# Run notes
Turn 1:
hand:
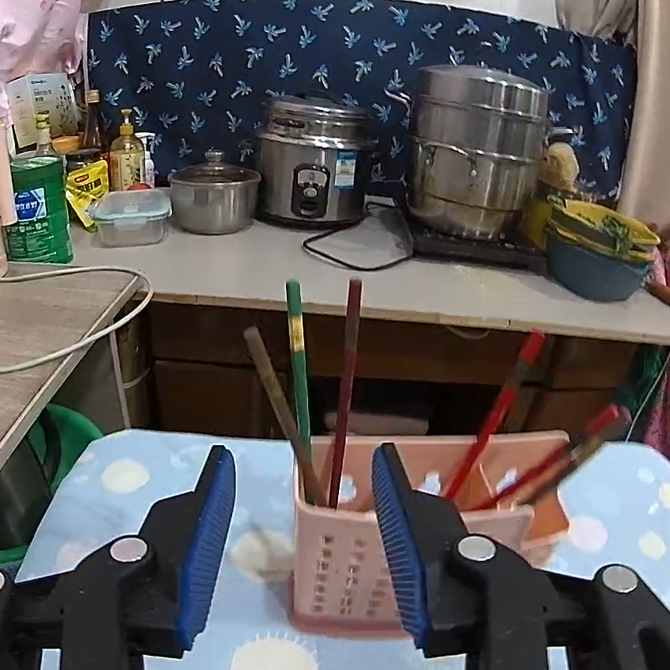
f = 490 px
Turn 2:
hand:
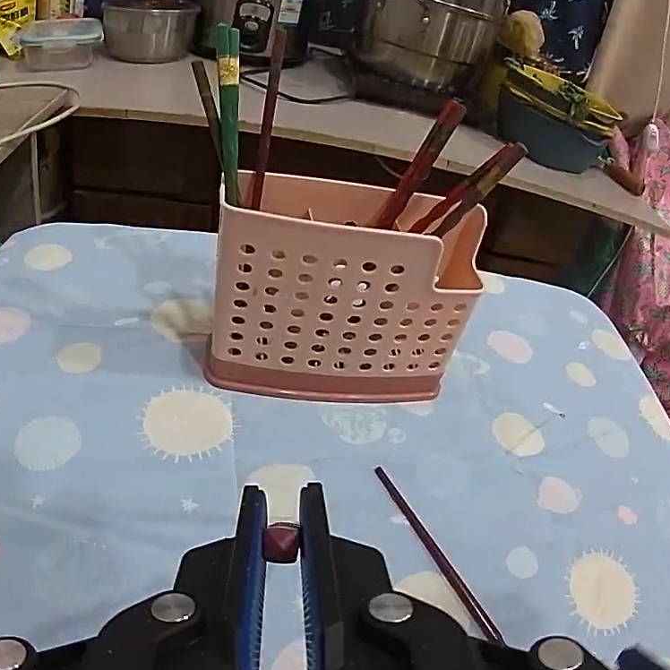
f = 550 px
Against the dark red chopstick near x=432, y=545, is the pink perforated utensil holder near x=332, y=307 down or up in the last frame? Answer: up
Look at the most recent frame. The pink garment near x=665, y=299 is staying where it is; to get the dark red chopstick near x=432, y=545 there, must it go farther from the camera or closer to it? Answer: farther
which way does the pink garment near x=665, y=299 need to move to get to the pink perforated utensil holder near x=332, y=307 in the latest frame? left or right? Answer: left
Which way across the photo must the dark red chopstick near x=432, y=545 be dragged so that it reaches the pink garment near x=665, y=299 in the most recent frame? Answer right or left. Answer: right
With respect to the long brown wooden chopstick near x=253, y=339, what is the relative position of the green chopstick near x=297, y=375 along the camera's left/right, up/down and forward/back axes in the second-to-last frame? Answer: right: 0.9 inches, then down: 0.8 inches, then forward: 0.8 inches
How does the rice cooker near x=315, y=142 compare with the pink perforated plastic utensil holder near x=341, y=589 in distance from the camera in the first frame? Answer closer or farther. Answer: farther
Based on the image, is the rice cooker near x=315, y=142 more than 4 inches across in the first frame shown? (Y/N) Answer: Y
